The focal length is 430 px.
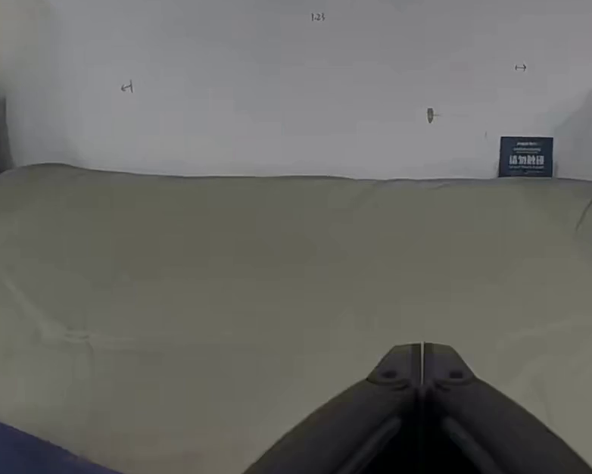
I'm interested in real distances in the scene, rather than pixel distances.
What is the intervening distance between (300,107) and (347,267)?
665mm

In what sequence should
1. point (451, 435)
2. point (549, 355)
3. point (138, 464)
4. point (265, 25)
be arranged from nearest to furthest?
1. point (451, 435)
2. point (138, 464)
3. point (549, 355)
4. point (265, 25)

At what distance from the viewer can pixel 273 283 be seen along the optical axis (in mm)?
693

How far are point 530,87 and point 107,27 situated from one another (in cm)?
136.0

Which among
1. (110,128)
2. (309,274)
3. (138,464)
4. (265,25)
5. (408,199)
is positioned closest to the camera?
(138,464)

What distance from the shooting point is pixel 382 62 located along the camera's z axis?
1133 mm

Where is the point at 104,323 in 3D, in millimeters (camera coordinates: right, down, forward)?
(-280, 129, 594)

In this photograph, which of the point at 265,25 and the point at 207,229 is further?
the point at 265,25

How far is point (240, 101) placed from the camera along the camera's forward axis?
4.116 ft

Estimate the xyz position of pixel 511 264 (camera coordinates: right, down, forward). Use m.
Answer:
(0.361, 0.057, 0.671)

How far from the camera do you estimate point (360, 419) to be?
0.265ft

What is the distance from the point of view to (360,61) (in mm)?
1144

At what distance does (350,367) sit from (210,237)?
461 mm

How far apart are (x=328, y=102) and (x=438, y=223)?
0.537 meters

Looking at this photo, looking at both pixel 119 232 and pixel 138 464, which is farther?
pixel 119 232

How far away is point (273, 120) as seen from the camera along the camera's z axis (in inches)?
49.50

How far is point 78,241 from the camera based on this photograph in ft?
2.787

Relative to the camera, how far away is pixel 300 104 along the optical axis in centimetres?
122.6

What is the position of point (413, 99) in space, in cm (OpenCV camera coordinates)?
(33.1, -39.5, 115.9)

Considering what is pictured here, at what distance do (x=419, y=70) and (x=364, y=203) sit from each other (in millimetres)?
443

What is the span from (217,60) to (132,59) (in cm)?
30.4

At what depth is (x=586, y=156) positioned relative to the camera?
1.118m

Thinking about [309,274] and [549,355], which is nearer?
[549,355]
